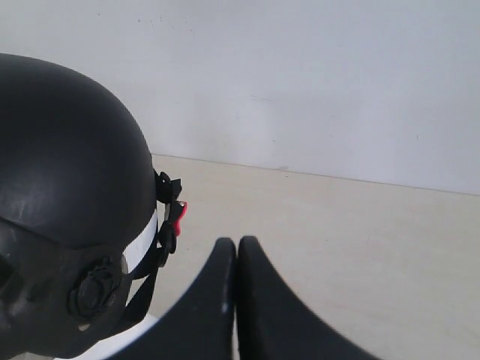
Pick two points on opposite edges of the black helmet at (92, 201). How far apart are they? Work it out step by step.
Actual size ≈ 16.2 cm
Endpoints: (92, 80), (92, 346)
Apparent size = 346 − 80 = 266 px
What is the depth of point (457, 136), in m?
0.529
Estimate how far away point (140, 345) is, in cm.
6.3
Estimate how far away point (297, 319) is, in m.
0.072
